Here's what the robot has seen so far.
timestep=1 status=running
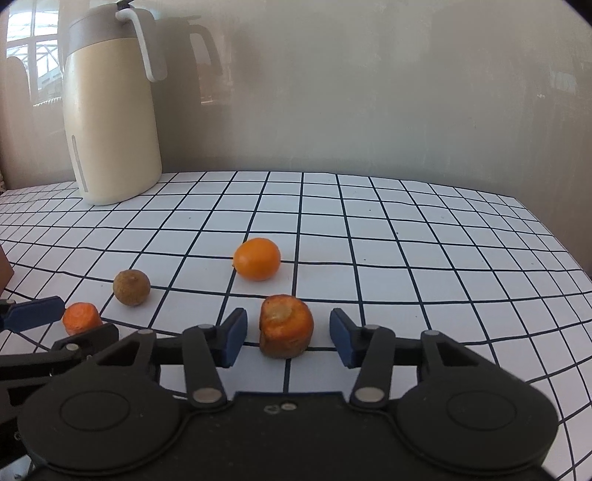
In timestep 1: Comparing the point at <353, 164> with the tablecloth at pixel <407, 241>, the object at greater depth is the point at <353, 164>.
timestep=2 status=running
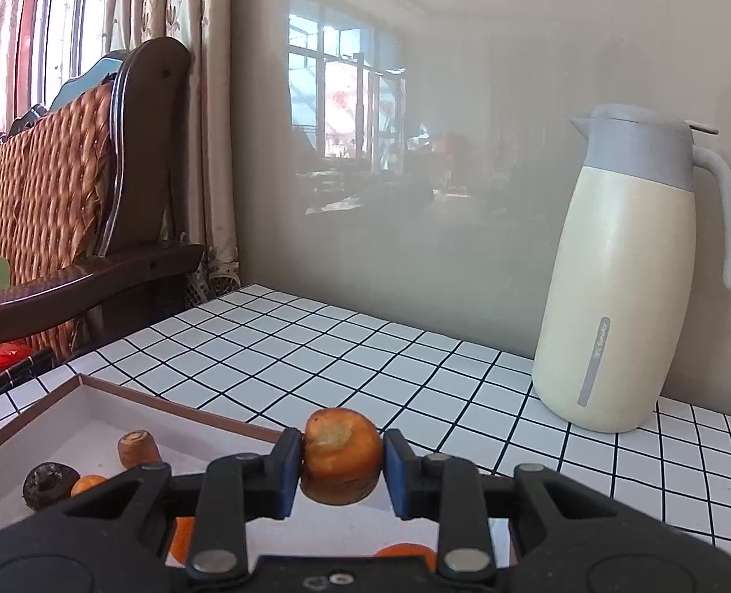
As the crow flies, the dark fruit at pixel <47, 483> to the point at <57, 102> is 91.0 centimetres.
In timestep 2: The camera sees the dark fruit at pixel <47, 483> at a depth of 19.6 centimetres.
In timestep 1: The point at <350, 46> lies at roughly 29.1 centimetres from the camera.
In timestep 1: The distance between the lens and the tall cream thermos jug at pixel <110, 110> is 24.4 centimetres.
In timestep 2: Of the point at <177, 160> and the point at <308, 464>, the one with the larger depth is the point at <177, 160>.
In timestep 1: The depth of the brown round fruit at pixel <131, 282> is 16.8 centimetres.
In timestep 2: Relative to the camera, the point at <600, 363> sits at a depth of 30.4 centimetres.
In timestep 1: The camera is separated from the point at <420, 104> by 32.5 centimetres.
